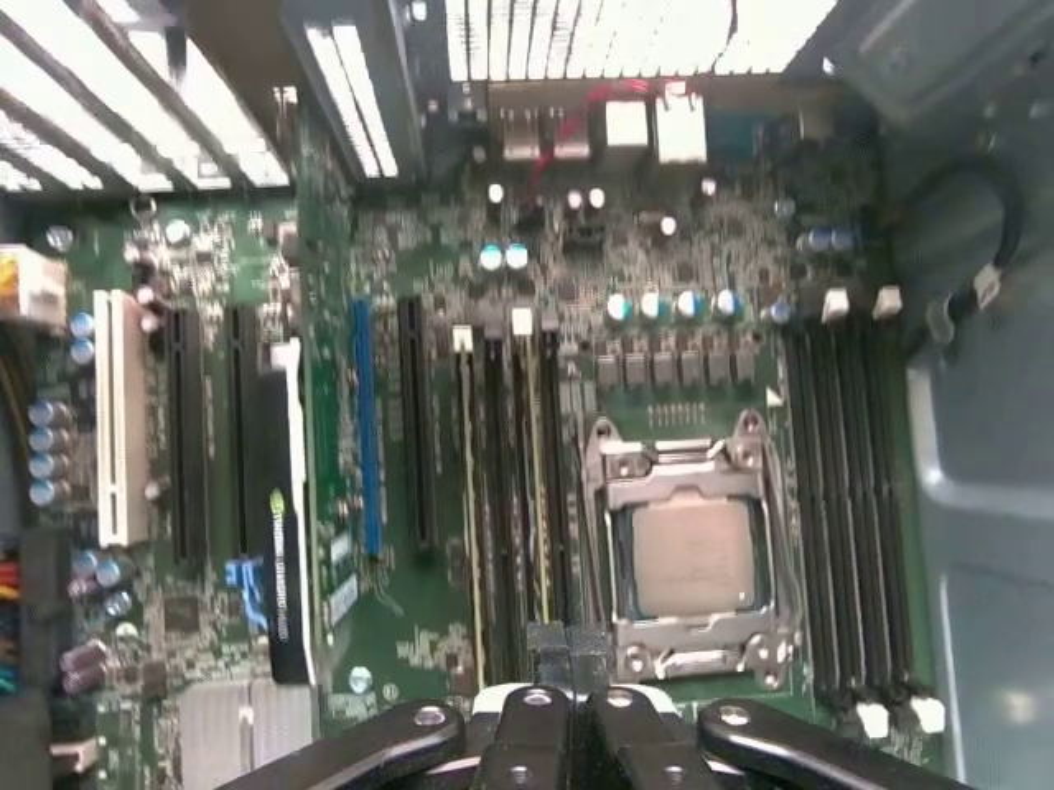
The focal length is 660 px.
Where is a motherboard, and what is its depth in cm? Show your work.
Location: (379, 435)
Opposite edges: (54, 460), (905, 435)
Size in pixels = sqrt((905 - 54)^2 + (460 - 435)^2) = 851 px
Real size: about 31.1 cm
Depth = focal length * real size / size in pixels = 660 * 31.1 / 851 = 24.1 cm
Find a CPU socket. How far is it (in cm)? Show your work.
Location: (689, 525)
Opposite edges: (679, 441), (710, 673)
Size in pixels = sqrt((710 - 679)^2 + (673 - 441)^2) = 234 px
Real size: about 8.4 cm
Depth = focal length * real size / size in pixels = 660 * 8.4 / 234 = 23.7 cm
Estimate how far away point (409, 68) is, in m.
0.181
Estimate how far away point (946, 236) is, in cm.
22.5
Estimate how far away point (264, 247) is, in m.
0.240
